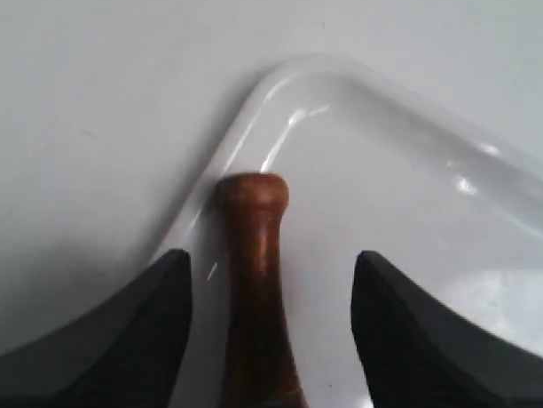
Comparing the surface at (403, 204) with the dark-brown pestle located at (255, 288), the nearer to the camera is the dark-brown pestle located at (255, 288).
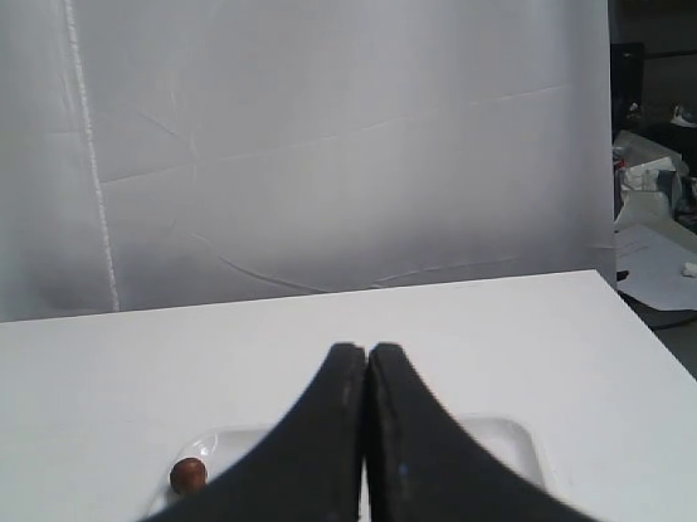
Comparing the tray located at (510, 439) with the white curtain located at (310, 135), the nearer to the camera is the tray.
